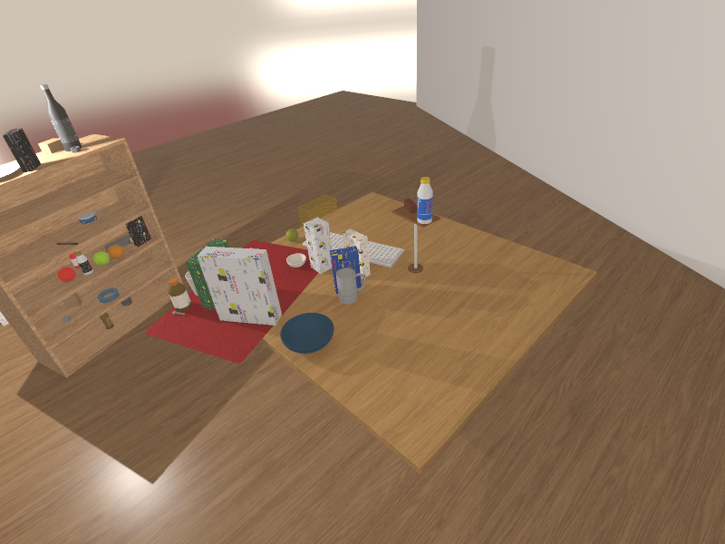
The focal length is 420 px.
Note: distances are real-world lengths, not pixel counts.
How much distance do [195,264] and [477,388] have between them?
986 millimetres

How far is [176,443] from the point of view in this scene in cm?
186.4

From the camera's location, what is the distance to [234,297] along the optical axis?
1417 millimetres

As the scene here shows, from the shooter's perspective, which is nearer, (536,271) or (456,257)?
(536,271)

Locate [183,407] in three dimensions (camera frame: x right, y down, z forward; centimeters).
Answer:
(-85.5, 64.7, 202.2)

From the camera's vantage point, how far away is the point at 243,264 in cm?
132.1

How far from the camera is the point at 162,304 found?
8.754ft

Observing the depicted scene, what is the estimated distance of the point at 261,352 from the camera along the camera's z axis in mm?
2285

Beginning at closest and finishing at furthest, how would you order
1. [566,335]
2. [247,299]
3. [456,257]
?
[247,299] < [456,257] < [566,335]

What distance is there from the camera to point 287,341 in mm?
1362

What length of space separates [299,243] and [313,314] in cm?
55.7

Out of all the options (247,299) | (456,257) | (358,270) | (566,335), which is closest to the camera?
(247,299)

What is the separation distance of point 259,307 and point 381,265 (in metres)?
0.529

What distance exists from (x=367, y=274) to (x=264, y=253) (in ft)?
1.515

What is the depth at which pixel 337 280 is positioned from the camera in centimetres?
148.4

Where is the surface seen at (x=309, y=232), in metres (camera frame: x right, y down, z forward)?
(-0.201, -0.149, 1.605)

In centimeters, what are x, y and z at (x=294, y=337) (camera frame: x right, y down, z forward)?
(-22.2, 21.6, 139.0)

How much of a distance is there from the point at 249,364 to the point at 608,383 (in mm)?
1750

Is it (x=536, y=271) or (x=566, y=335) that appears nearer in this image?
(x=536, y=271)

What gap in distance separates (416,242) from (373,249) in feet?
0.789

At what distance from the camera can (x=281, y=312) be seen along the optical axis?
58.82 inches

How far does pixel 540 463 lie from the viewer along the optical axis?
5.490 ft

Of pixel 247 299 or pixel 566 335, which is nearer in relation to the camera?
pixel 247 299
